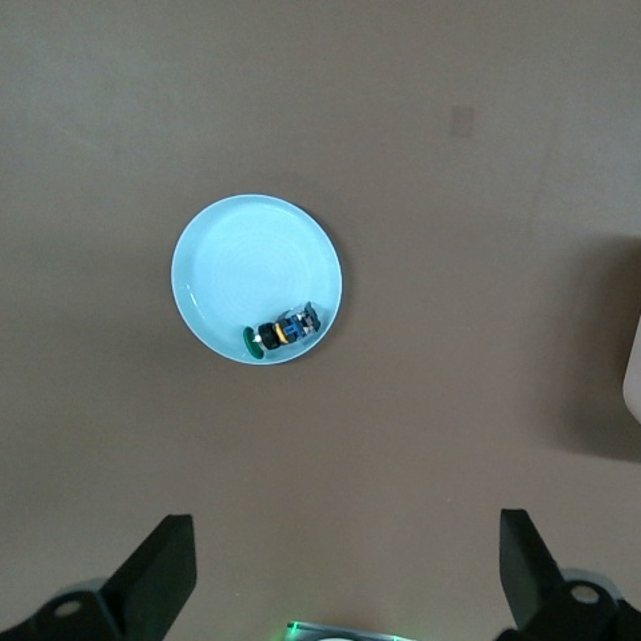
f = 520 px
wrist cam up-down from the gripper axis to the light blue plate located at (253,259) ... Up by 0.099 m.
fingertip-to-light blue plate lateral offset ... Left by 0.134 m.
the light blue plate forward offset from the gripper tips along the gripper's axis ... 0.415 m.
